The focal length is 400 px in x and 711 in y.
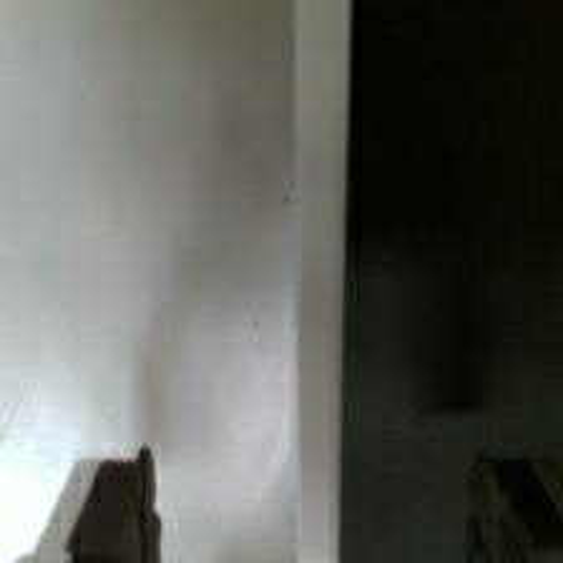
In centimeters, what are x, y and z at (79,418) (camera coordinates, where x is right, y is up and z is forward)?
(-5.6, -2.1, 10.7)

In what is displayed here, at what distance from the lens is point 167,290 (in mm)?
101

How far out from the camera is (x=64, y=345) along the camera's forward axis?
0.10 m

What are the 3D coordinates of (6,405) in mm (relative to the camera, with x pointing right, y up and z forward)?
(-75, -19, 107)

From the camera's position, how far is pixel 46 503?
112 millimetres

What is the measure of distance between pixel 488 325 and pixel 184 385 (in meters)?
0.08

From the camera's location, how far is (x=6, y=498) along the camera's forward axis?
0.11m

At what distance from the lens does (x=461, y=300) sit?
102 millimetres

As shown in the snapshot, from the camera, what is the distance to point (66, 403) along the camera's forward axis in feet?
0.35

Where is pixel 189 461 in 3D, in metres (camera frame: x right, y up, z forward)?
(-0.026, -0.028, 0.109)

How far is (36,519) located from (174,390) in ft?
0.15

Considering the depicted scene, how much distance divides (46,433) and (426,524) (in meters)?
0.11

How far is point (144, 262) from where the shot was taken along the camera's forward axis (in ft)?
0.33

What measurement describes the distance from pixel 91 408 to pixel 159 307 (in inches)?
1.01

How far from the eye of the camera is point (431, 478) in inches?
4.41

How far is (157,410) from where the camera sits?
0.350 feet
